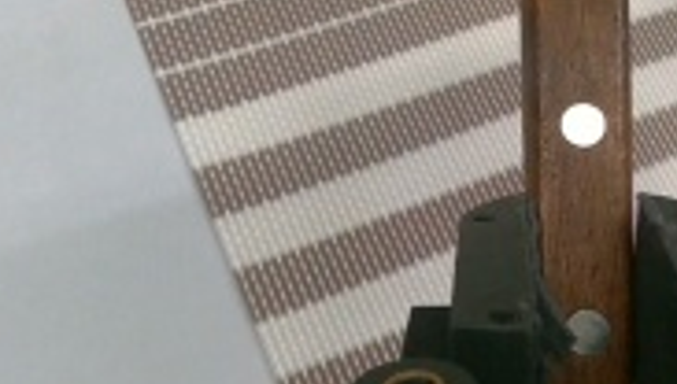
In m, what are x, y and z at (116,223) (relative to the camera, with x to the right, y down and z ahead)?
(-0.041, 0.006, 0.166)

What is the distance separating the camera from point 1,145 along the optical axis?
0.17 m

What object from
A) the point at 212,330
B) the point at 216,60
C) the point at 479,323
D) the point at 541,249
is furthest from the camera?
the point at 216,60

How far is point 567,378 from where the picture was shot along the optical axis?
0.09m

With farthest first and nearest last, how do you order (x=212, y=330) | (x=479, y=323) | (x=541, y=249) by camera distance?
(x=212, y=330) > (x=541, y=249) > (x=479, y=323)

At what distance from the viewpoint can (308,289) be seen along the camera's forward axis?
0.16m

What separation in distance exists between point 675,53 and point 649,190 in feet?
0.12

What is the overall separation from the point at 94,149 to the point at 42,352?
0.134ft

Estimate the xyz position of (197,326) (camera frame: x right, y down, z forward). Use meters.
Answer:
(-0.025, 0.025, 0.157)

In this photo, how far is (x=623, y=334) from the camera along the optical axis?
90mm

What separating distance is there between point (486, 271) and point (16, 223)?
113 millimetres

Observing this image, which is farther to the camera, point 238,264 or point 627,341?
point 238,264

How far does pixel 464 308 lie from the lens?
0.08m

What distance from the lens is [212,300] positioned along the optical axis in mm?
159

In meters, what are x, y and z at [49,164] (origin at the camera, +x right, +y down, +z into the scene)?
(-0.055, -0.005, 0.172)

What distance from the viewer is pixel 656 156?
16.6 centimetres

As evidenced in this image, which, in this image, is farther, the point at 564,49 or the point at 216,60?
the point at 216,60

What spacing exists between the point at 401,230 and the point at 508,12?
5.8 cm

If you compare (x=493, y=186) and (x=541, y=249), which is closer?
(x=541, y=249)

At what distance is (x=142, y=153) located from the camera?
0.563 ft

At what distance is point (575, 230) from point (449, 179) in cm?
7.3

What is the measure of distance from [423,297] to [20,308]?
74 millimetres

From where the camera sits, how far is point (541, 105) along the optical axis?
3.79 inches
